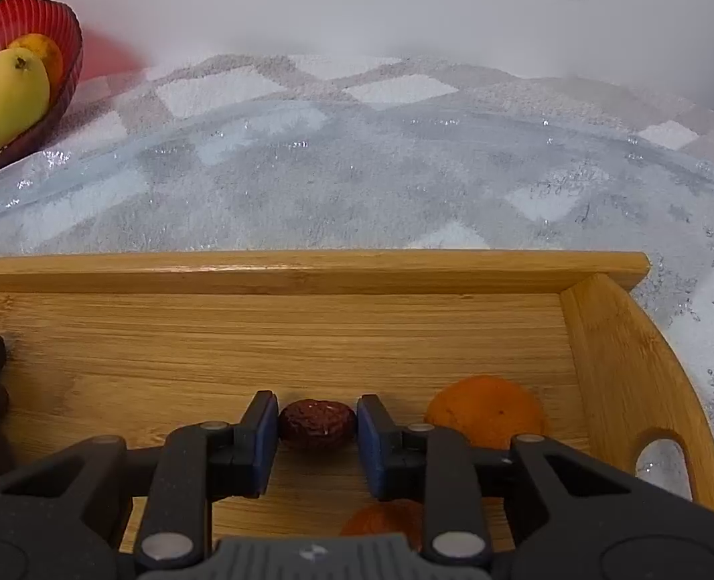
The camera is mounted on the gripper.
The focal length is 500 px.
How far are the point at <266, 306> and the bamboo tray at <288, 264> from each other, in mm? Roughly is fine. Just the number.
21
Which is the far one, the point at <415, 392> or the orange at <485, 412>?
point at <415, 392>
